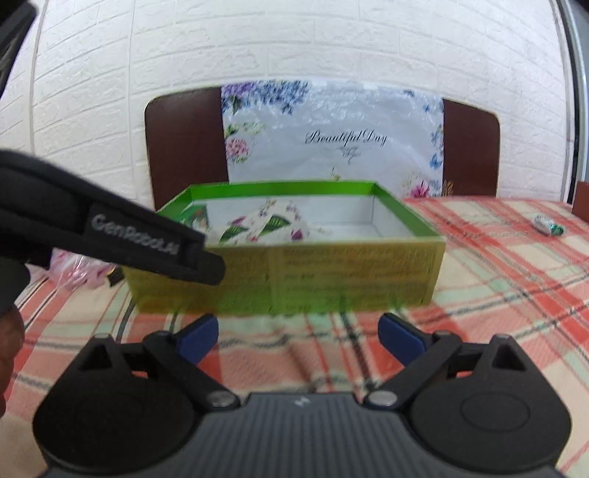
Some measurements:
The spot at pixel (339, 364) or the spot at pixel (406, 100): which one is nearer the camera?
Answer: the spot at pixel (339, 364)
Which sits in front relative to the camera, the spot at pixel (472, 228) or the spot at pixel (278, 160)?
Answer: the spot at pixel (472, 228)
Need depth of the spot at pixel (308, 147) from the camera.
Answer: 509 mm
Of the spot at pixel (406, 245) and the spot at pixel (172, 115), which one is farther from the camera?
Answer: the spot at pixel (172, 115)
